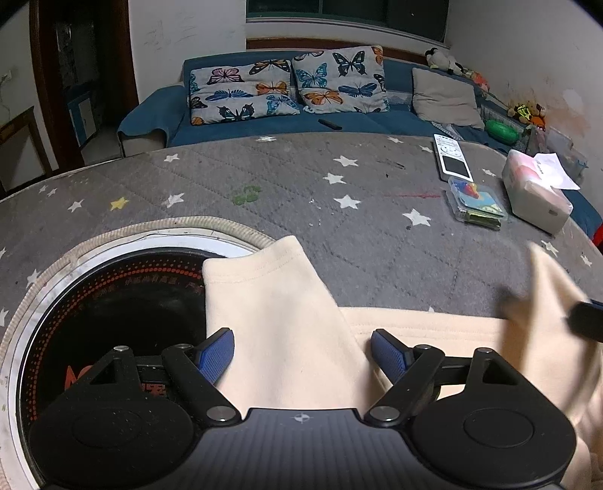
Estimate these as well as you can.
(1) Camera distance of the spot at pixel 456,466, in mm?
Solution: 38 mm
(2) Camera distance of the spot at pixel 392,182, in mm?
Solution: 299 mm
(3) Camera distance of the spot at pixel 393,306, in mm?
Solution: 185 mm
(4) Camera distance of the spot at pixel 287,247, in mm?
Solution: 204 mm
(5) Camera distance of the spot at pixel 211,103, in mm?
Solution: 1282 mm
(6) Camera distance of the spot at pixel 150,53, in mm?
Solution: 1218 mm
